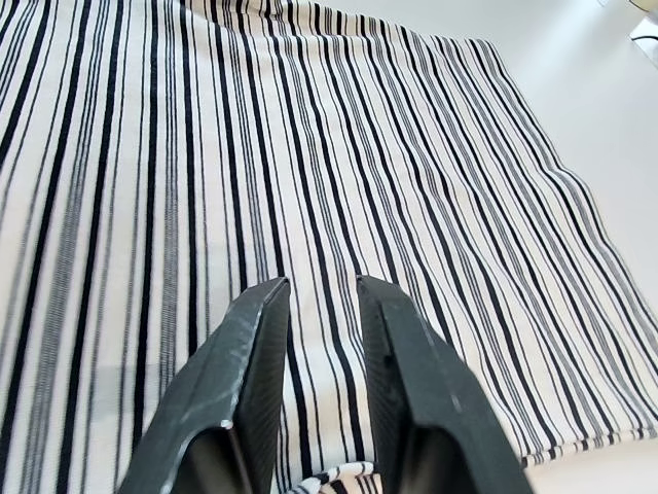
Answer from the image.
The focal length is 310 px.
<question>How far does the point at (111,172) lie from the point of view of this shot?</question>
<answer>152 millimetres</answer>
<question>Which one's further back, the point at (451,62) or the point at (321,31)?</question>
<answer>The point at (451,62)</answer>
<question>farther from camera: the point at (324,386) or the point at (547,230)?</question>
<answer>The point at (547,230)</answer>
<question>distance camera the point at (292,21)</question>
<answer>239 millimetres</answer>
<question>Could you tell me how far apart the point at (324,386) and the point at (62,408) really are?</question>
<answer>95 millimetres</answer>
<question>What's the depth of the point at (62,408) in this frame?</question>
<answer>109 millimetres</answer>
